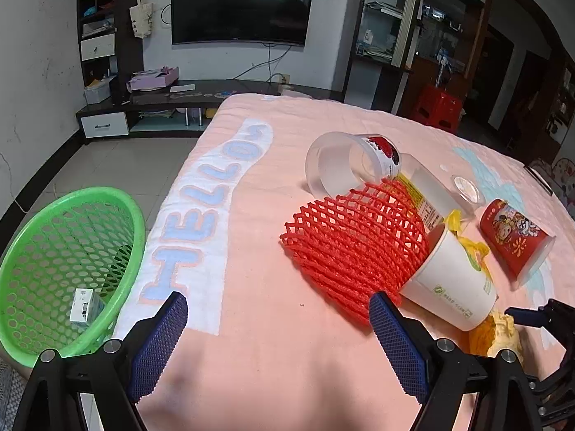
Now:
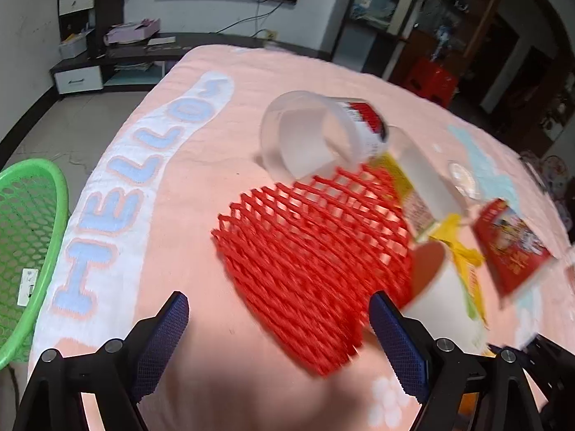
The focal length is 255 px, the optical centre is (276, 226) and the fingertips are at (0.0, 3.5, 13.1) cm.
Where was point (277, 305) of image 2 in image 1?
[337, 276]
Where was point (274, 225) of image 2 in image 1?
[328, 224]
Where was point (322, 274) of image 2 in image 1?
[366, 253]
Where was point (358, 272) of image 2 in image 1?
[390, 253]
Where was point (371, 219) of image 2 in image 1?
[394, 217]
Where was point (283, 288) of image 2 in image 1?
[340, 264]
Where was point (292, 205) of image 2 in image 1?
[338, 210]
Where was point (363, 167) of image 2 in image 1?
[385, 181]
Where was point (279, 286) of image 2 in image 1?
[337, 263]
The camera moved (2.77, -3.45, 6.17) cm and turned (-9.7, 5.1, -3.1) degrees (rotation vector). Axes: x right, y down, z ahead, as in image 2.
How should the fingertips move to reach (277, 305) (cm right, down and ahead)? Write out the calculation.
Same point in image 1: (337, 276)
Lens distortion: small
With the camera's turn undone = (337, 276) rotated by (9.7, -5.1, 3.1) degrees = (311, 234)
Parallax in y = 234 - 305 = -71 px
Pixels from centre = 234 - 226 = 8 px
Depth = (focal length * move down - pixels from centre * move ahead) / parallax = (255 * (-3.45) - 8 * 6.17) / (-71) = (-879.75 - 49.36) / (-71) = -929.11 / (-71) = 13.1 cm
Right of the camera: about 0.0 cm
Down from the camera: about 4.2 cm
From the fingertips = (right, down, depth) - fingertips = (0.0, 4.2, 13.1) - (0.0, 3.5, 13.1) = (0.0, 0.7, 0.0) cm
Between the fingers? yes
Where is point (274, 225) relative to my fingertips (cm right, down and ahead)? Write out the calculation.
Same point in image 1: (328, 224)
Lens distortion: small
With the camera's turn undone = (328, 224) rotated by (9.7, -5.1, 3.1) degrees = (306, 183)
Parallax in y = 183 - 225 = -42 px
Pixels from centre = 183 - 226 = -43 px
Depth = (focal length * move down - pixels from centre * move ahead) / parallax = (255 * (-3.45) - (-43) * 6.17) / (-42) = (-879.75 - (-265.31)) / (-42) = -614.44 / (-42) = 14.6 cm
Right of the camera = (x - centre x) * depth / focal length = (274 - 276) * 14.6 / 255 = -0.1 cm
Down from the camera = (y - centre y) * depth / focal length = (225 - 226) * 14.6 / 255 = -0.1 cm
From the fingertips = (right, down, depth) - fingertips = (-0.1, -0.1, 14.6) - (0.0, 3.5, 13.1) = (-0.1, -3.6, 1.5) cm
Between the fingers? no
